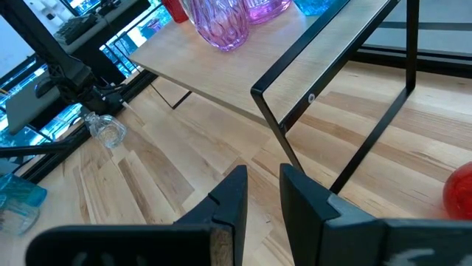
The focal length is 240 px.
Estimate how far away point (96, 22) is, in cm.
96.2
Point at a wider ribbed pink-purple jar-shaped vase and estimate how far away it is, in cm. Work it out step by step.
Position in the image: (218, 15)
Edge pixels: (195, 25), (248, 25)
Span in the image = 248 − 195 = 53 px
Actual span ≈ 5.8 cm
Depth = focal length × actual span / span in the image = 240 × 5.8 / 53 = 26.3 cm
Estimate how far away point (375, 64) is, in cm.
36.6
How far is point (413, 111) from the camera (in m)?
0.288
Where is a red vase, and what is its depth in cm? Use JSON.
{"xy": [178, 15], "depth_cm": 43.3}
